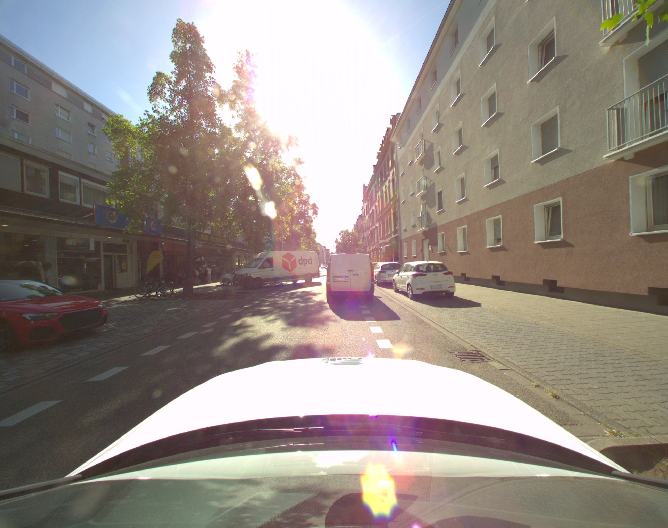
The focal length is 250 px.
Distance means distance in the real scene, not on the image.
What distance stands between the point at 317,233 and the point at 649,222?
4904 centimetres

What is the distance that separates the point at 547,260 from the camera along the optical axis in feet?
27.7

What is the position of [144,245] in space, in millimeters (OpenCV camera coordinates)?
(-14839, -1266, 19132)

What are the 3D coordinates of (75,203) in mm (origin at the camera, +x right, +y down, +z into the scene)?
(-14375, -3171, 13638)

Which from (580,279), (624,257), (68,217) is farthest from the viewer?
(68,217)

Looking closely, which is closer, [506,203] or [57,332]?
[57,332]

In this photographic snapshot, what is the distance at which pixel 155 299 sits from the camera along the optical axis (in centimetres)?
1194

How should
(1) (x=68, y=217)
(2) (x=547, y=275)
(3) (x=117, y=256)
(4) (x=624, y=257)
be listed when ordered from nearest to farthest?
(4) (x=624, y=257)
(2) (x=547, y=275)
(1) (x=68, y=217)
(3) (x=117, y=256)

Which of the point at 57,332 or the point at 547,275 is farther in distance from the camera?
the point at 547,275

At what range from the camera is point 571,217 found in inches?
296

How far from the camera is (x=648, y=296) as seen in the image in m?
5.88

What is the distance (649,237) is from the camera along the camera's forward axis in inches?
223

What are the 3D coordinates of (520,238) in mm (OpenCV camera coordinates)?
(7000, -898, 9611)

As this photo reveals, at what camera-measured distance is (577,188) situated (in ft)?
23.9

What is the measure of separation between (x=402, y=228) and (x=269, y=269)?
15.2 metres

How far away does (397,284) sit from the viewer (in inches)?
474

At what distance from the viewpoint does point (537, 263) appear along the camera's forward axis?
883 centimetres

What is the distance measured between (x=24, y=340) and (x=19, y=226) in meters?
10.4

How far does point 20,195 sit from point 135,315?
9303 mm

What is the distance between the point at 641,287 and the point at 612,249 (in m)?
1.09

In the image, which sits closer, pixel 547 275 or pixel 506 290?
pixel 547 275

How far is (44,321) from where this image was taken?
5.05 meters

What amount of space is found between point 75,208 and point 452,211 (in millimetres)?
21268
